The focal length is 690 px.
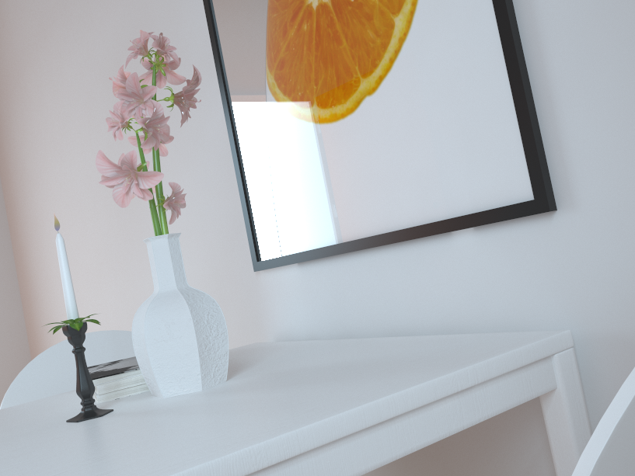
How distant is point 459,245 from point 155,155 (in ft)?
1.65

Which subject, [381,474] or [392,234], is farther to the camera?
[381,474]

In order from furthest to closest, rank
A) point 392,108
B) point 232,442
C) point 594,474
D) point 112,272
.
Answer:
point 112,272, point 392,108, point 232,442, point 594,474

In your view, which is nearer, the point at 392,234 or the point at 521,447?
the point at 521,447

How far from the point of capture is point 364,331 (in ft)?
4.35

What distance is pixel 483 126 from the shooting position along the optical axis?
1.02 m

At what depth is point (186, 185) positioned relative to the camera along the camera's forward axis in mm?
1840

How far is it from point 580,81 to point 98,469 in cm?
74

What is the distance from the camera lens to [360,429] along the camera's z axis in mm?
705

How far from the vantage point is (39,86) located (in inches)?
108

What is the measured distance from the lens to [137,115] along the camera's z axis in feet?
3.48

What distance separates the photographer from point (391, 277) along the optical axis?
1.25 metres

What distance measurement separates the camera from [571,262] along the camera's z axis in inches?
37.4

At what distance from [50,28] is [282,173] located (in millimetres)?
1564

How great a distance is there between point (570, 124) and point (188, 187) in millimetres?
1135

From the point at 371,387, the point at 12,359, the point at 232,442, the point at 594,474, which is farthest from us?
the point at 12,359

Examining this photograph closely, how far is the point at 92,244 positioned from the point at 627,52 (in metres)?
2.04

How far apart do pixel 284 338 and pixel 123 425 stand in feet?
2.35

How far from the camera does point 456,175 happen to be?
3.54 ft

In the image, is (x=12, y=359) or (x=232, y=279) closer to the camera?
(x=232, y=279)

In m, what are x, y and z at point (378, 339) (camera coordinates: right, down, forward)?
(0.11, 0.18, 1.22)

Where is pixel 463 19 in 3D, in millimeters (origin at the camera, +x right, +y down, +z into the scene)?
(219, -327, 1028)

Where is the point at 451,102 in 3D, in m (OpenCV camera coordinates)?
(0.21, -0.21, 1.07)
